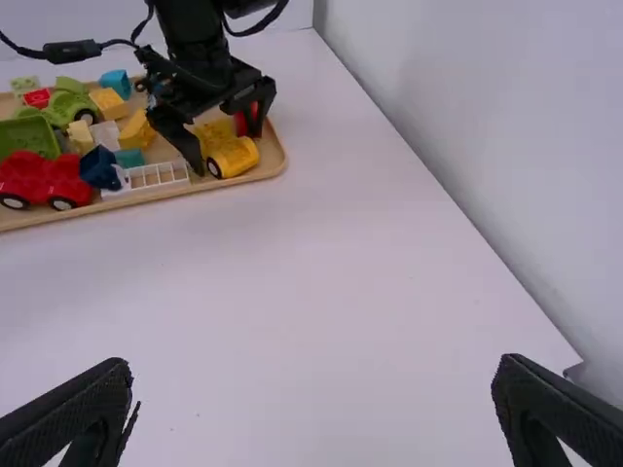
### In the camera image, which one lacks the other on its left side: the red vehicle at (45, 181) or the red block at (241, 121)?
the red vehicle

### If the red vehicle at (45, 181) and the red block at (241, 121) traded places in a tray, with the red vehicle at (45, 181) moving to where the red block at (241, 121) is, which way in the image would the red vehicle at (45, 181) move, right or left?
right

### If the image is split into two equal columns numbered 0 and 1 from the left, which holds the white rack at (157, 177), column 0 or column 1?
column 0

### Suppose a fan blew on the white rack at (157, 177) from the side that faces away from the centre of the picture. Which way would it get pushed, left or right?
right

